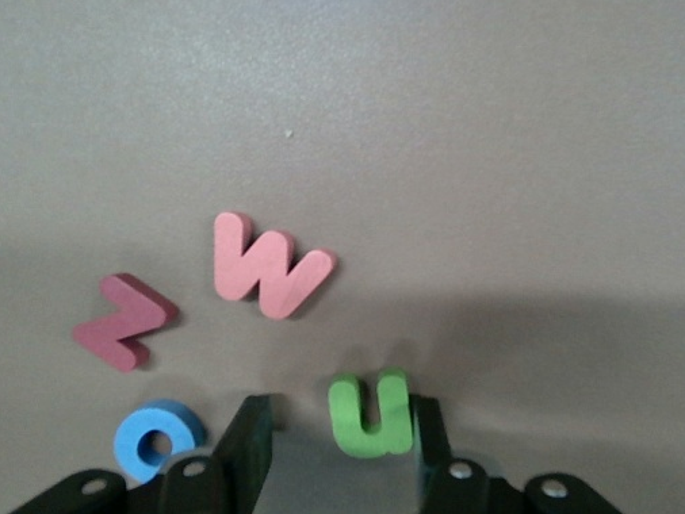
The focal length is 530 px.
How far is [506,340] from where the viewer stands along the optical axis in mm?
155

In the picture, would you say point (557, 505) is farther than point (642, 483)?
No

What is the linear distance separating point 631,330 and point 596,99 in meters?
0.069

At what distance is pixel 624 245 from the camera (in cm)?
14.7

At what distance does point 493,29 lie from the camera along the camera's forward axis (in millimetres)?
146

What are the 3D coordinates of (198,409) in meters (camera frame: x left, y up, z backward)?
(0.045, -0.047, -0.169)

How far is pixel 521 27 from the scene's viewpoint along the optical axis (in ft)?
0.474

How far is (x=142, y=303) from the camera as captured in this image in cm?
15.9

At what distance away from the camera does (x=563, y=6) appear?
142 millimetres

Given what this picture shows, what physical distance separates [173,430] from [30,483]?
56 millimetres

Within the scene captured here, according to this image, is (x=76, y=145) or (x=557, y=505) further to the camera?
(x=76, y=145)

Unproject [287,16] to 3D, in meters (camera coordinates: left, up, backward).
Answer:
(0.016, 0.071, -0.152)

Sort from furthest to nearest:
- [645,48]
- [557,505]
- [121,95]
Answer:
[121,95]
[645,48]
[557,505]

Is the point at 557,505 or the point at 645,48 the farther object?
the point at 645,48

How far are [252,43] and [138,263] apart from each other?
7.5 centimetres

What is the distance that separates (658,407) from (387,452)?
0.269ft

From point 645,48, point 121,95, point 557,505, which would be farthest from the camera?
point 121,95

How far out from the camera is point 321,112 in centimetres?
15.4

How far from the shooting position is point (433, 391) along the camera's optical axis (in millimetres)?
159

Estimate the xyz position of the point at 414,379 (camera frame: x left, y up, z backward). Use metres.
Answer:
(-0.022, -0.037, -0.159)

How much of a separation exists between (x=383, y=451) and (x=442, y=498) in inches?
2.00

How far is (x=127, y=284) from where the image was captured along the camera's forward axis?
0.523 feet
